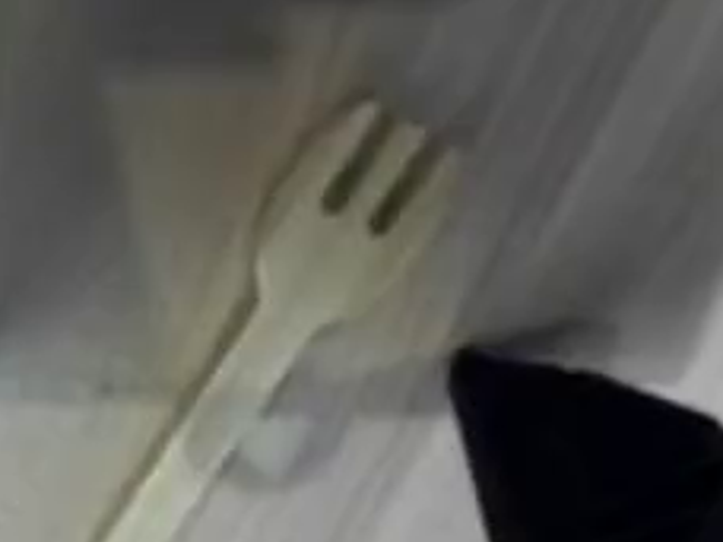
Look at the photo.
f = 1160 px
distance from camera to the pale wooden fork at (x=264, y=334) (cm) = 20.2
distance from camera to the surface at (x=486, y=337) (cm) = 21.1
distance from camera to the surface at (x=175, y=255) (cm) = 19.4
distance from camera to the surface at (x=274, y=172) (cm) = 18.8
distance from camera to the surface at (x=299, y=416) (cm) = 21.5
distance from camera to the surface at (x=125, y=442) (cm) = 21.3
